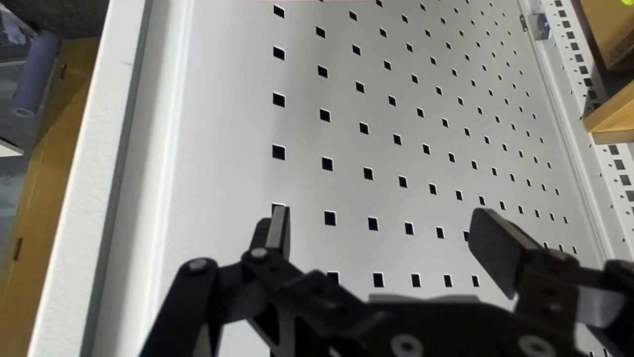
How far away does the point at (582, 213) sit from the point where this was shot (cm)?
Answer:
About 51.8 cm.
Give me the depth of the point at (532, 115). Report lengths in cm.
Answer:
The camera is 52.7 cm from the point at (532, 115).
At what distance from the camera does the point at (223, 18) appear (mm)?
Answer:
The point at (223, 18) sits about 234 mm away.
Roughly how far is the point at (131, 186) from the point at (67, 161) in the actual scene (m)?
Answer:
Estimated: 1.881 m.
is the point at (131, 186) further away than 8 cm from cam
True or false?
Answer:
True
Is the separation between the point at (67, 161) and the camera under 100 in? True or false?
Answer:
True
